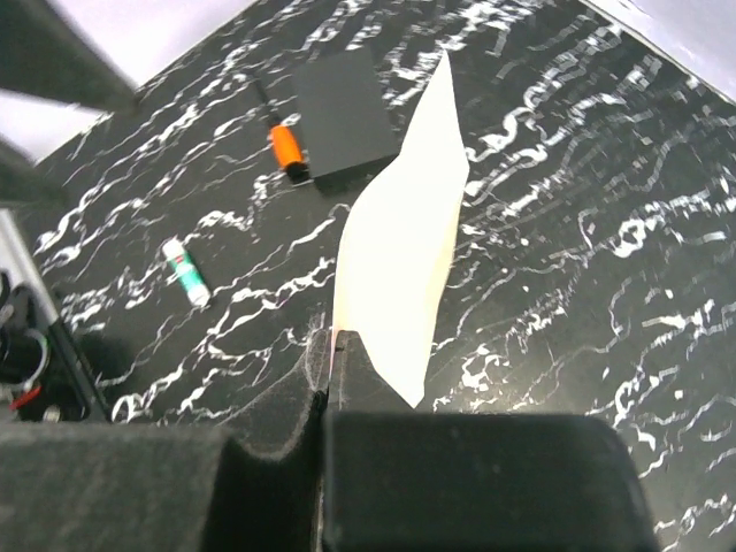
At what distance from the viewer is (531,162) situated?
52.7cm

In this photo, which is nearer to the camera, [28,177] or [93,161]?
[28,177]

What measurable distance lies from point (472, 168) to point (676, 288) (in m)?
0.228

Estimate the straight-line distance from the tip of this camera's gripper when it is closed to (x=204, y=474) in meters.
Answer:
0.117

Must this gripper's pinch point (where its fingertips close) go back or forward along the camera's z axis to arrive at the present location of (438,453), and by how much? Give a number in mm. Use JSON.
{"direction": "back", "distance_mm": 117}

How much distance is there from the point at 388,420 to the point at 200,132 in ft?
2.153

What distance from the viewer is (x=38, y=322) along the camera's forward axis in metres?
0.574

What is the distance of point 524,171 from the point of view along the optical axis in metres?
0.525

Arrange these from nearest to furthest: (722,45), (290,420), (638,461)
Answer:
(290,420)
(638,461)
(722,45)

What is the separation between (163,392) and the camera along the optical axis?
20.35 inches

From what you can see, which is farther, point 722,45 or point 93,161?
point 93,161

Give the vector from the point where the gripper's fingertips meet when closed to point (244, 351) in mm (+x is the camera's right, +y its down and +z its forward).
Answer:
(-119, 59, 367)

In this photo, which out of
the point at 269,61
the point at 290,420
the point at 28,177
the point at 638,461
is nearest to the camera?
the point at 290,420

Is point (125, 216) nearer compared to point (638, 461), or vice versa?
point (638, 461)

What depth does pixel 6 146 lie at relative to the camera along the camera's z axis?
17.6cm

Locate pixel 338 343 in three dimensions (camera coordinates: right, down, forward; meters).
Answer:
(-0.007, 0.017, 0.127)

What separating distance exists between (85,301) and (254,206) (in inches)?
8.97

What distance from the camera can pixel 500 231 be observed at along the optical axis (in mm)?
507

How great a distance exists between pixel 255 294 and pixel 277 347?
65 mm

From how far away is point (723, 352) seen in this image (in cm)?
43.2

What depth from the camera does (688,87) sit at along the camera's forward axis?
52.2 centimetres

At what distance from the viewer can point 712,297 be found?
0.448 metres

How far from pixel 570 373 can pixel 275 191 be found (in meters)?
0.366

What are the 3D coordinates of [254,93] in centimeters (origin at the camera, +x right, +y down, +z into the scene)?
(-14.4, -23.1, 63.1)

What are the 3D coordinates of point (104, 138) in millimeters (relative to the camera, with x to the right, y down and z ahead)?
(-351, -183, 656)

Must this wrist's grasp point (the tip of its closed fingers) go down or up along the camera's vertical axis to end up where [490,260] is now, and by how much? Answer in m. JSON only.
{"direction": "up", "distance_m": 0.034}

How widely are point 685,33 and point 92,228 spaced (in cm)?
70.7
